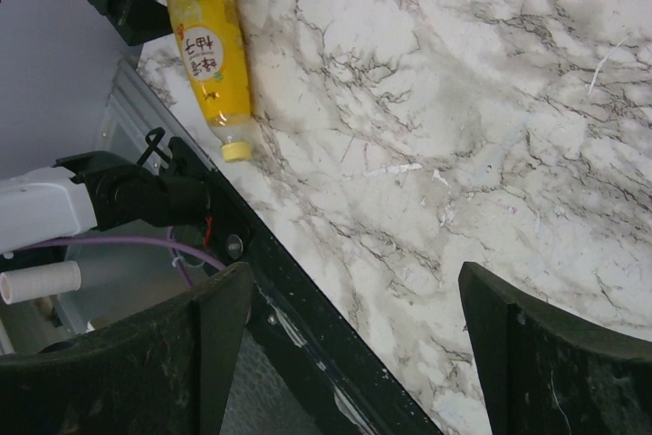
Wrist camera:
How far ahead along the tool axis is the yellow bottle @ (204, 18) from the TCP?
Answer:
In the pointing direction, the distance still to close between the jaws and the yellow bottle @ (204, 18) is 0.333m.
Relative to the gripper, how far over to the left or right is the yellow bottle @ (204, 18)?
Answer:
The left-right offset of the yellow bottle @ (204, 18) with respect to the end effector is 0.160m left.
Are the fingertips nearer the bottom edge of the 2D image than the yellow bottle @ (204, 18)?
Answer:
Yes.
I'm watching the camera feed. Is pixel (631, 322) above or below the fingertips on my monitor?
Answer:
In the photo, pixel (631, 322) is below the fingertips.
